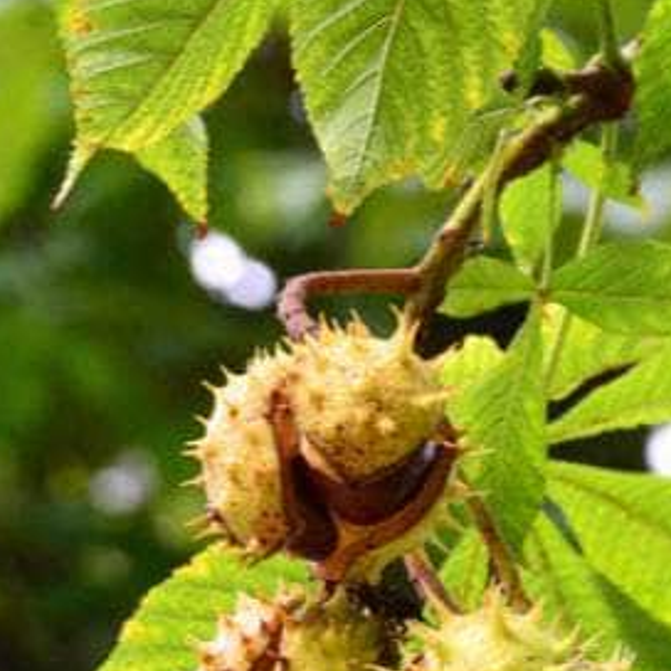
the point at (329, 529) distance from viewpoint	97.3 centimetres
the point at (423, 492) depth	97.4 centimetres
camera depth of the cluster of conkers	98.4 centimetres
